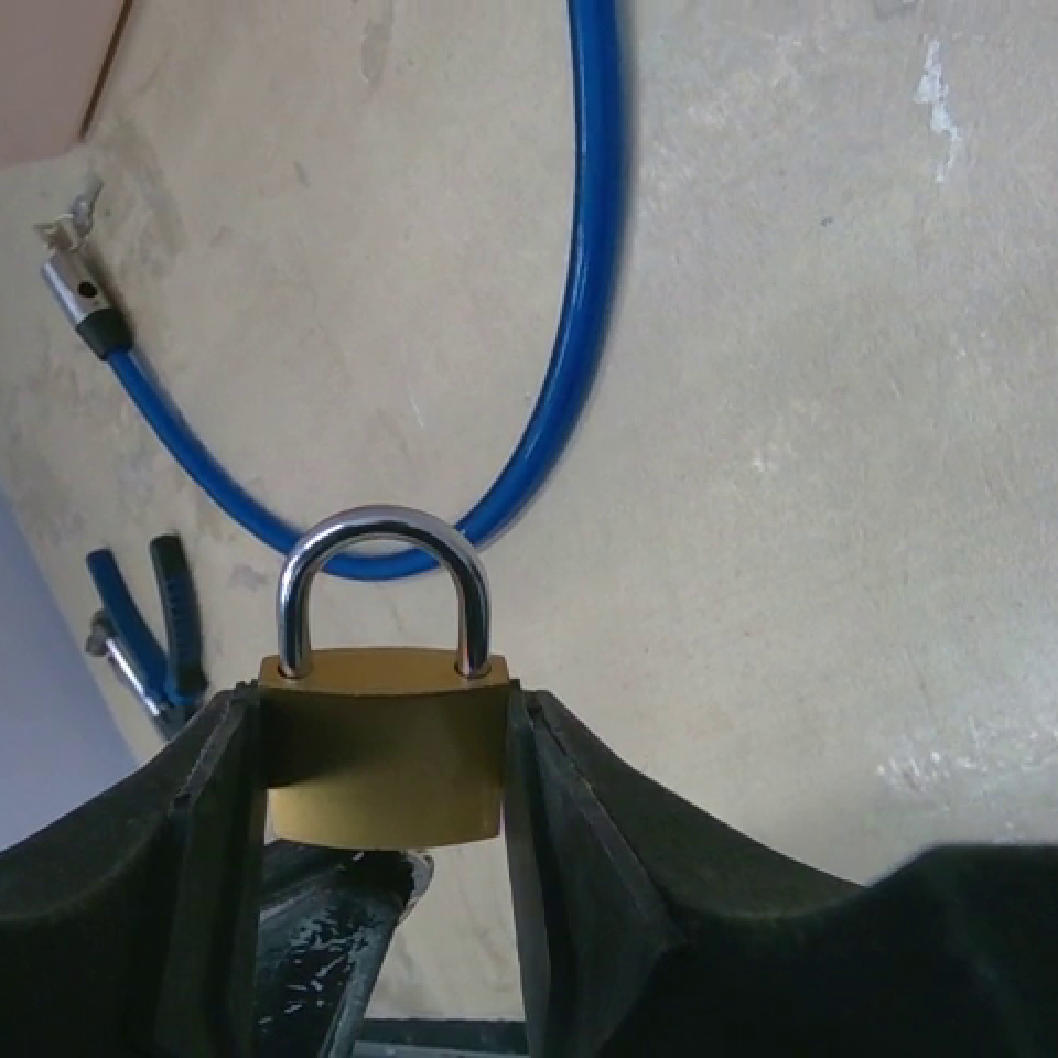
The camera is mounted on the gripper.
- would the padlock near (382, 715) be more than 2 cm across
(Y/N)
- Y.
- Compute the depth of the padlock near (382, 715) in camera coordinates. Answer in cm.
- 13.9 cm.
